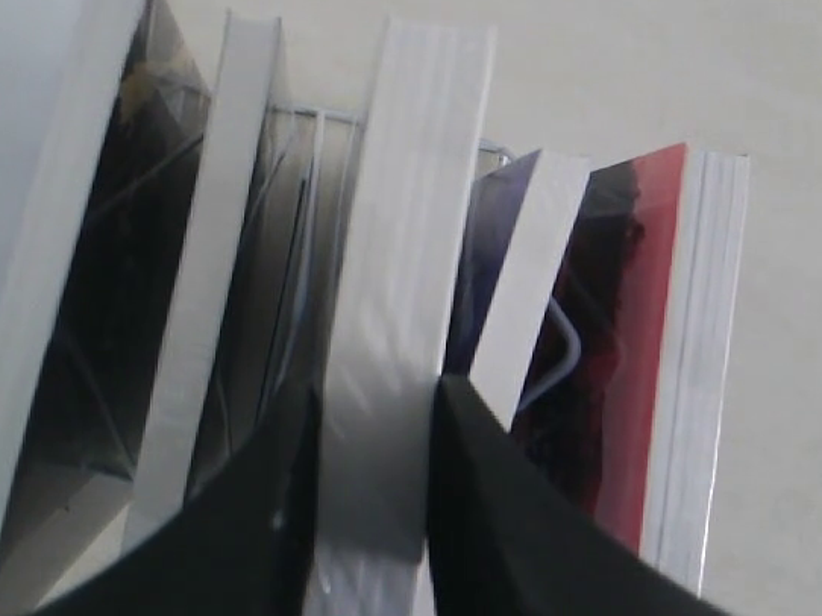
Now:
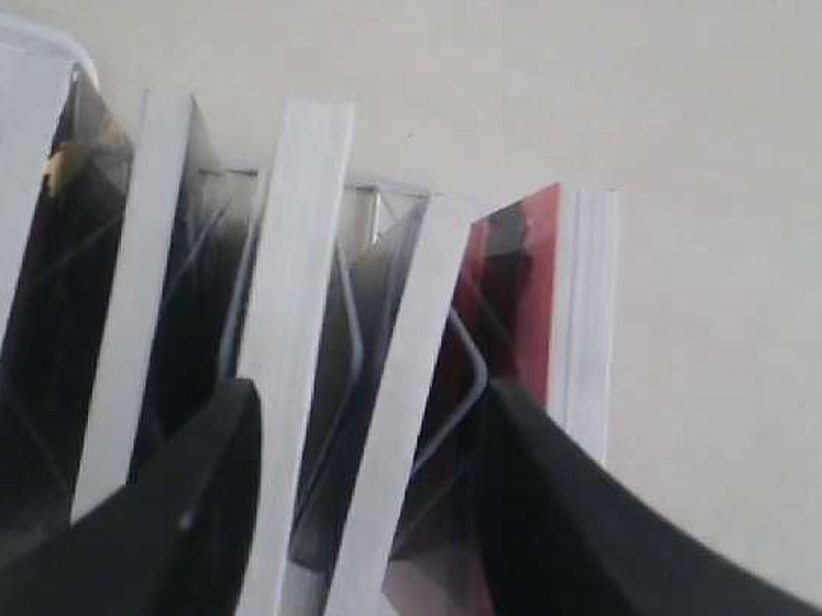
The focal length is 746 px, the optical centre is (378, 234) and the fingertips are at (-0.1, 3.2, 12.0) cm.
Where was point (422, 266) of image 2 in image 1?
[527, 230]
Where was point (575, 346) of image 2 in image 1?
[692, 329]
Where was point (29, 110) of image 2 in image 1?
[101, 22]
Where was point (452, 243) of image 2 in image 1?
[564, 206]
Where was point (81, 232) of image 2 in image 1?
[144, 164]
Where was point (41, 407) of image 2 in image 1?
[98, 350]
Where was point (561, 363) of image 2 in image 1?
[676, 346]
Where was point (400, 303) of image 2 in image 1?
[500, 271]
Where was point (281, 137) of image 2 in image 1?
[382, 67]
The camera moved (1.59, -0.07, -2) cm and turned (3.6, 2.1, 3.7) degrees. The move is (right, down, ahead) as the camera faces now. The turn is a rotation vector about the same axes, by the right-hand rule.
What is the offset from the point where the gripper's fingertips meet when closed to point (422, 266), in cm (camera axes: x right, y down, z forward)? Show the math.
In image 1: (527, 230)
Lens distortion: small
Corrected for the turn = (527, 230) rotated by (-3.6, -2.1, -3.7) degrees = (500, 268)
Disparity in x = 500 - 422 = 78 px
Pixels from centre = 500 - 378 = 122 px
Depth = (focal length * move right - pixels from centre * move ahead) / disparity = (746 * 1.59 - 122 * (-2)) / 78 = (1186.14 - (-244)) / 78 = 1430.14 / 78 = 18.3 cm
Right of the camera = (x - centre x) * depth / focal length = (422 - 378) * 18.3 / 746 = 1.1 cm
Down from the camera = (y - centre y) * depth / focal length = (266 - 234) * 18.3 / 746 = 0.8 cm
From the fingertips = (right, down, depth) - fingertips = (1.1, 0.8, 18.3) - (-0.1, 3.2, 12.0) = (1.2, -2.4, 6.3) cm
If I closed now, would that point be between the fingertips? no
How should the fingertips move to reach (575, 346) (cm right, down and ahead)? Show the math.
In image 1: (692, 329)
Lens distortion: small
Corrected for the turn = (692, 329) rotated by (-3.6, -2.1, -3.7) degrees = (670, 356)
Disparity in x = 670 - 575 = 95 px
Pixels from centre = 670 - 378 = 292 px
Depth = (focal length * move right - pixels from centre * move ahead) / disparity = (746 * 1.59 - 292 * (-2)) / 95 = (1186.14 - (-584)) / 95 = 1770.14 / 95 = 18.6 cm
Right of the camera = (x - centre x) * depth / focal length = (575 - 378) * 18.6 / 746 = 4.9 cm
Down from the camera = (y - centre y) * depth / focal length = (346 - 234) * 18.6 / 746 = 2.8 cm
From the fingertips = (right, down, depth) - fingertips = (4.9, 2.8, 18.6) - (-0.1, 3.2, 12.0) = (5.0, -0.4, 6.6) cm
If I closed now, would that point be between the fingertips? no
